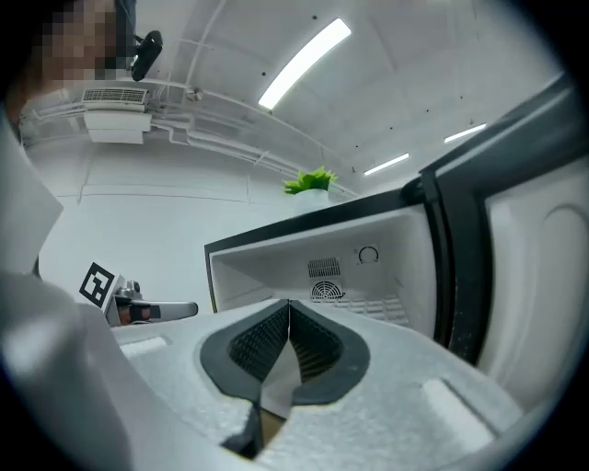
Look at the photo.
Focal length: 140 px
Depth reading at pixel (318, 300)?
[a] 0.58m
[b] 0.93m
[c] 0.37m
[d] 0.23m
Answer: [c]
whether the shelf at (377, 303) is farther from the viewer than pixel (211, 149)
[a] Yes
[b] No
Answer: [b]
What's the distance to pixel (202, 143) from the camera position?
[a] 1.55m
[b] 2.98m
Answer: [a]
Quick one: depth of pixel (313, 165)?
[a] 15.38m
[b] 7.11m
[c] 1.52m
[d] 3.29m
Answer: [d]
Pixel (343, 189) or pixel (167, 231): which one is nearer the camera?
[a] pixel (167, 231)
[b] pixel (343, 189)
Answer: [a]
